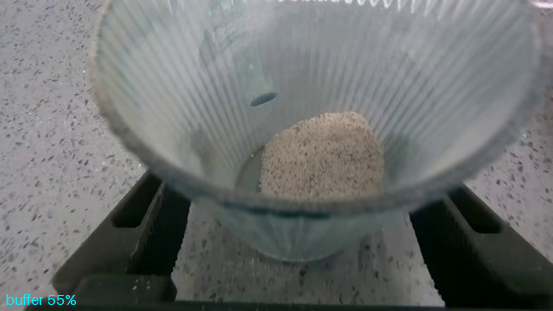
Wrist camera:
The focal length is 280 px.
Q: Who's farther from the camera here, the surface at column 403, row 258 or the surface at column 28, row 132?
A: The surface at column 28, row 132
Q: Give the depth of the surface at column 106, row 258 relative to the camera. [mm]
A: 67 millimetres
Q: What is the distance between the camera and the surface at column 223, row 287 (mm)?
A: 130 millimetres
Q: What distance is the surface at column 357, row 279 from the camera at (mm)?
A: 128 millimetres
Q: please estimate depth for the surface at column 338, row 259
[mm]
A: 132 millimetres
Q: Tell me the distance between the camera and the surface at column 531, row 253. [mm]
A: 69 millimetres
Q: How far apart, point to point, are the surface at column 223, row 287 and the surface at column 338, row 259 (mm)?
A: 56 millimetres
